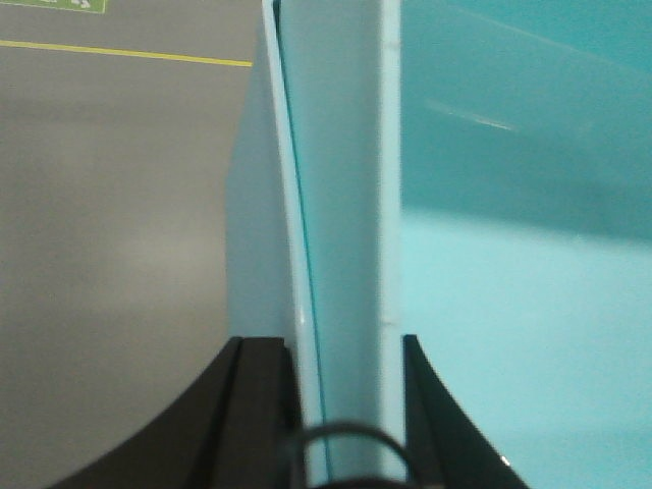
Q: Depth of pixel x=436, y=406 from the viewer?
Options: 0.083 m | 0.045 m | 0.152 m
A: 0.083 m
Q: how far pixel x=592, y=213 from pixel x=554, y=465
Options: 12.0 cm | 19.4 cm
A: 12.0 cm
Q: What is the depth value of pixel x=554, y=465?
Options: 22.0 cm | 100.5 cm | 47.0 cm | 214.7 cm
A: 22.0 cm
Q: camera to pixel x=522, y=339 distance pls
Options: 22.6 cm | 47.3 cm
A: 22.6 cm
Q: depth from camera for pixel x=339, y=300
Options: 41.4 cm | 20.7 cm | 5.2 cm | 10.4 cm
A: 10.4 cm
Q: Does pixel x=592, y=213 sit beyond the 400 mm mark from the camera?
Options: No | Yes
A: No
